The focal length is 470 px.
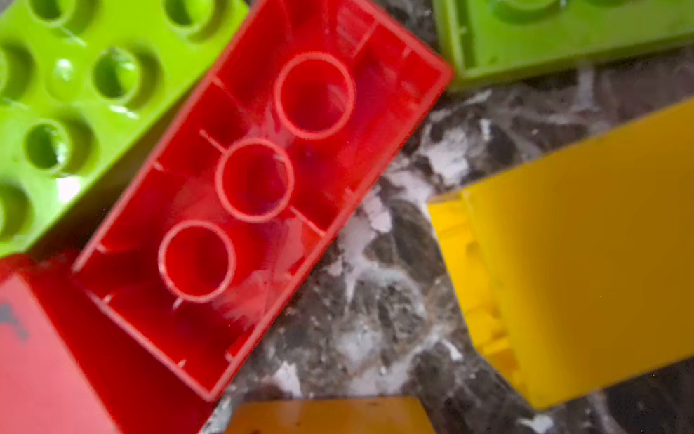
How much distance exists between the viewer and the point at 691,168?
6.9 cm

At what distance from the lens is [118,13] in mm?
80

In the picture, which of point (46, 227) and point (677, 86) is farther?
point (677, 86)

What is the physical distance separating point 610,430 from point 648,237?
0.168ft

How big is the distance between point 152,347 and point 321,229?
0.03 meters

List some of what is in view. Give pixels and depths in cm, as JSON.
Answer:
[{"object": "studs-up lime brick", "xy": [69, 70], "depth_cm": 8.0}, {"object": "long red brick", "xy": [265, 175], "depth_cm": 8.5}]

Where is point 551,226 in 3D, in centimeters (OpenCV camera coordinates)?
(2.8, 0.2, 6.9)

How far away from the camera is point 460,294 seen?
3.11 inches

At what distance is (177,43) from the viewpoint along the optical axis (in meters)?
0.08

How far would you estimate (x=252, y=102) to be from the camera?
0.09m

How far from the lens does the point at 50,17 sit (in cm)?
7.9

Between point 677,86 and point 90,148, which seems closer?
point 90,148

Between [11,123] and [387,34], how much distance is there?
6.6cm

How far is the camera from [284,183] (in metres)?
0.09

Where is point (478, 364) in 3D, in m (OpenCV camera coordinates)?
(0.027, 0.029, 0.100)

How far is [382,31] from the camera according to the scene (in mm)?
78
